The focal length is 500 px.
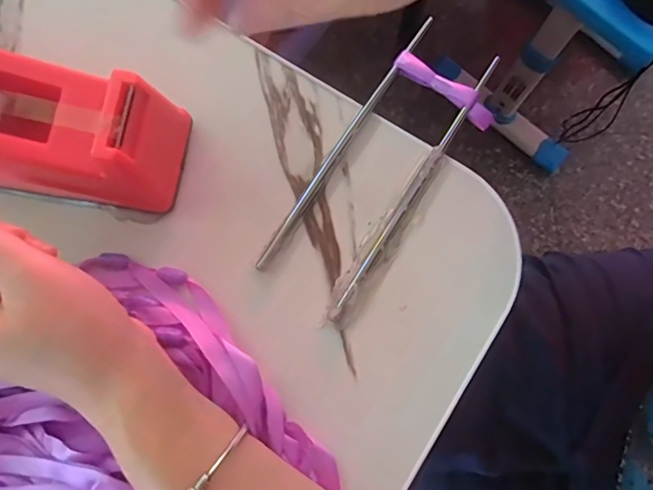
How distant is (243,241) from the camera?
0.287 m

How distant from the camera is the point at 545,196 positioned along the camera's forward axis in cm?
101.5

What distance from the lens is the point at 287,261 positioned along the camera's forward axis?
0.284 metres

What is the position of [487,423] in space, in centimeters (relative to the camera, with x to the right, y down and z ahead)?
(12.0, 13.4, 37.2)

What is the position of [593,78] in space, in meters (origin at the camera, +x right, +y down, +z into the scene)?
(0.570, -0.356, 1.048)

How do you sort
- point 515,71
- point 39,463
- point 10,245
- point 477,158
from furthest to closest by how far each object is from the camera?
point 477,158 → point 515,71 → point 39,463 → point 10,245

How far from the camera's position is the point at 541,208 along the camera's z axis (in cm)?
101.2

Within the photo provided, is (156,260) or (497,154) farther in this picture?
(497,154)

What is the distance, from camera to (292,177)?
29.4 cm

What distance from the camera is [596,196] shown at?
1012 millimetres

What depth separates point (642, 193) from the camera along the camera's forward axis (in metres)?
1.017

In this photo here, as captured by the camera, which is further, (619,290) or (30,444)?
(619,290)

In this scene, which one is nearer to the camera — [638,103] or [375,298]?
[375,298]

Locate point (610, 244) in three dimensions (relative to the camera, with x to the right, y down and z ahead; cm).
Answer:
(56.9, -0.1, 98.5)

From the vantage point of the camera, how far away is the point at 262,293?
0.280 metres

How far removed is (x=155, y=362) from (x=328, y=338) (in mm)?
92

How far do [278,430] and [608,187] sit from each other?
0.996 m

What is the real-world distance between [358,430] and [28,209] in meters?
0.226

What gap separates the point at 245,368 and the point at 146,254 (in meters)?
0.087

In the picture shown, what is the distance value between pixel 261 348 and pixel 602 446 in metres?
0.279

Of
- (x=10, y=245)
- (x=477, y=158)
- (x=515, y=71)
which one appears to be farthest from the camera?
(x=477, y=158)

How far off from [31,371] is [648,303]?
42.5 centimetres

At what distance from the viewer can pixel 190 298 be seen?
0.275 metres
